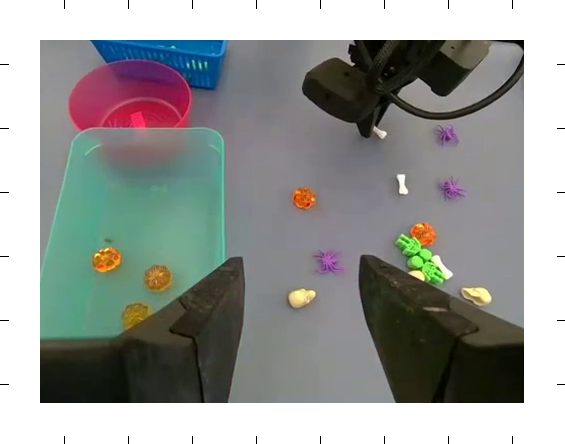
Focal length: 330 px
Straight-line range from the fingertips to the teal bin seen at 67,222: 22.2 centimeters.
